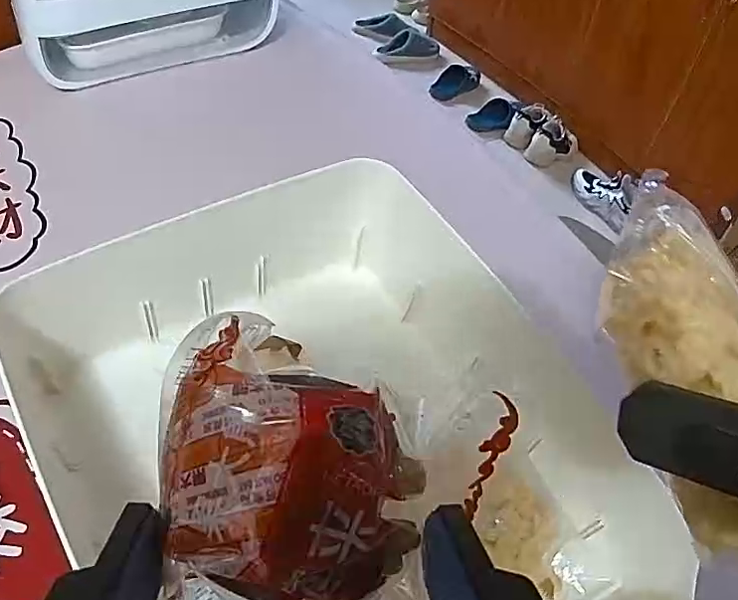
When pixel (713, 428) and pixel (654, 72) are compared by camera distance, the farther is pixel (654, 72).
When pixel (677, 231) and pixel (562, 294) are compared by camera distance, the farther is pixel (562, 294).
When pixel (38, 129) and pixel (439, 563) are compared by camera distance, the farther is pixel (38, 129).
